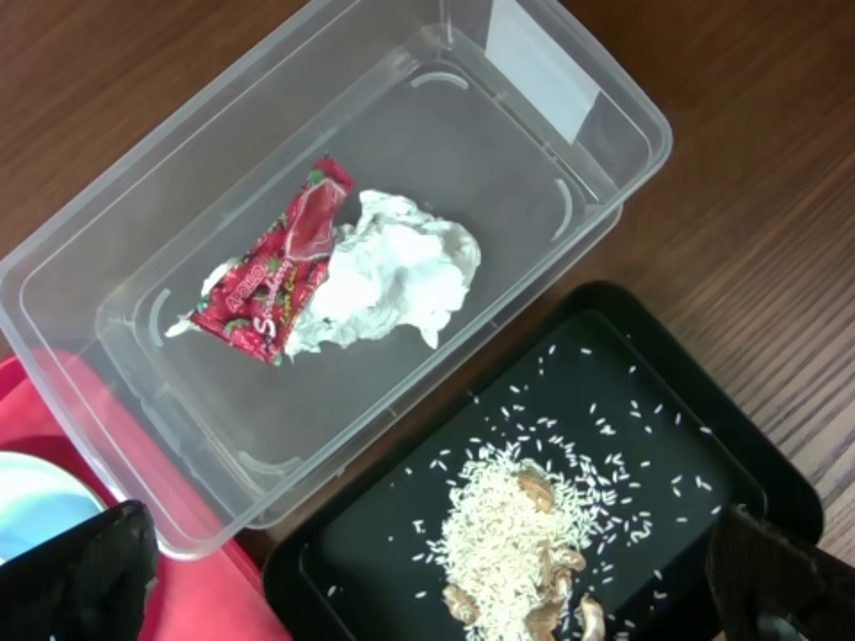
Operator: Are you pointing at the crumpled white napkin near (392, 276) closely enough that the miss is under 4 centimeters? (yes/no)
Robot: no
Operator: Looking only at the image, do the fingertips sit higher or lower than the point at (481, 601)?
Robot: higher
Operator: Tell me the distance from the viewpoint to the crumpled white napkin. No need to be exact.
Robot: approx. 36 centimeters
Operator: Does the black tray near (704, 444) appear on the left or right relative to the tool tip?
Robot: right
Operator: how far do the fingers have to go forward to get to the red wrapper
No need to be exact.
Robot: approx. 25 centimeters
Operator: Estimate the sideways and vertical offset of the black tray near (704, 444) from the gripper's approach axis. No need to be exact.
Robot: right by 17 centimeters / down by 14 centimeters
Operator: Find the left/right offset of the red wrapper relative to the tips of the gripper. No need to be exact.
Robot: left by 9 centimeters
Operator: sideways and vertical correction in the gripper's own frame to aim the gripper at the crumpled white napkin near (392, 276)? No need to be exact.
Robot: left by 3 centimeters / down by 5 centimeters
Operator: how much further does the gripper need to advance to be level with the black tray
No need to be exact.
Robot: approx. 22 centimeters
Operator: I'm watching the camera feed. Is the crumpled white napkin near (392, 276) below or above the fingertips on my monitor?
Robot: above
